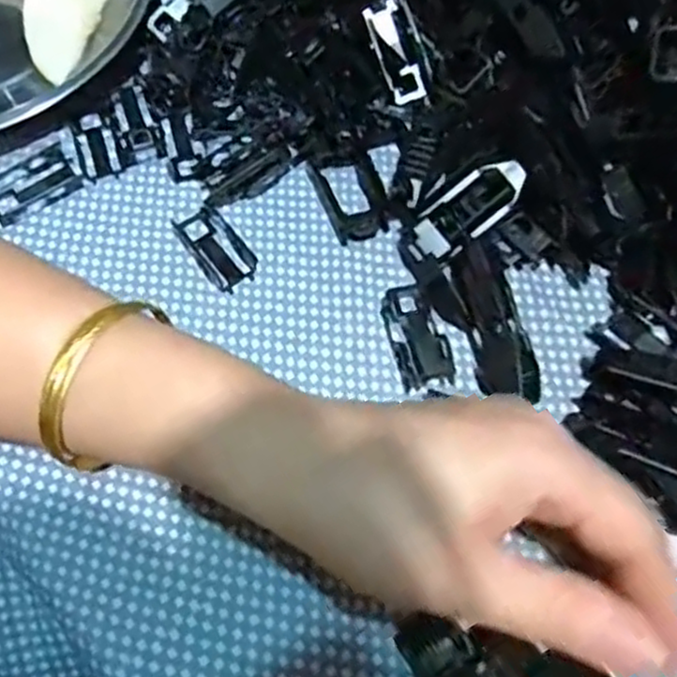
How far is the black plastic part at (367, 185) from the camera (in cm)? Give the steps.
Edges: (309, 162), (345, 245)
Physical size ~ 3.8 cm
Size in pixels = sqrt((345 - 309)**2 + (245 - 162)**2) = 90 px
Focal length ~ 730 px
Distance from the camera = focal length * physical size / size in pixels = 730 * 3.8 / 90 = 30.8 cm
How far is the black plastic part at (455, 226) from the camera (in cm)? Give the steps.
Edges: (403, 260), (523, 168)
Physical size ~ 5.8 cm
Size in pixels = sqrt((523 - 403)**2 + (260 - 168)**2) = 151 px
Distance from the camera = focal length * physical size / size in pixels = 730 * 5.8 / 151 = 28.0 cm
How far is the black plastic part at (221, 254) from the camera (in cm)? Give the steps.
Edges: (201, 207), (252, 279)
Physical size ~ 3.6 cm
Size in pixels = sqrt((252 - 201)**2 + (279 - 207)**2) = 88 px
Distance from the camera = focal length * physical size / size in pixels = 730 * 3.6 / 88 = 29.9 cm
